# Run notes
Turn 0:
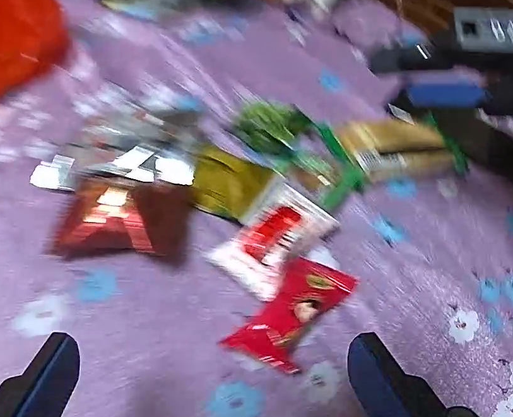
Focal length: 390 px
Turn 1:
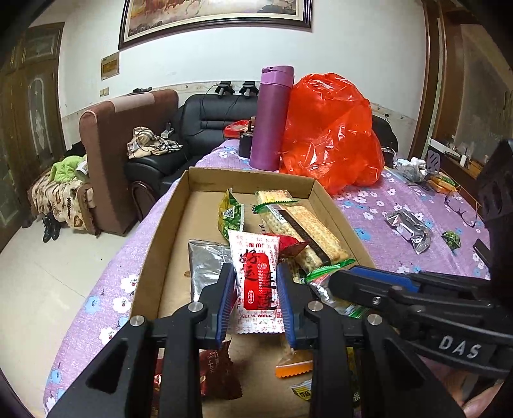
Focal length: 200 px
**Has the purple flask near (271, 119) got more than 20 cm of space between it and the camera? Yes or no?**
Yes.

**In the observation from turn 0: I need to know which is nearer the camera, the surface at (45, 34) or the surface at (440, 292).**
surface at (440, 292)

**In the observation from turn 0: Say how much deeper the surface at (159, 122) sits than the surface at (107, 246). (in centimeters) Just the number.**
3.1

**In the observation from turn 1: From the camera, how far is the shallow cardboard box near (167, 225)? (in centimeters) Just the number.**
19.9

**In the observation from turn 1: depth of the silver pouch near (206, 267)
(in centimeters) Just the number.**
15.9

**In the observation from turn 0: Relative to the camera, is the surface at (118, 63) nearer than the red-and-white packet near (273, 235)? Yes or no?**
No.

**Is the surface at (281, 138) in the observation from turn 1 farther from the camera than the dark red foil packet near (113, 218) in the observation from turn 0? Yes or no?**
Yes.

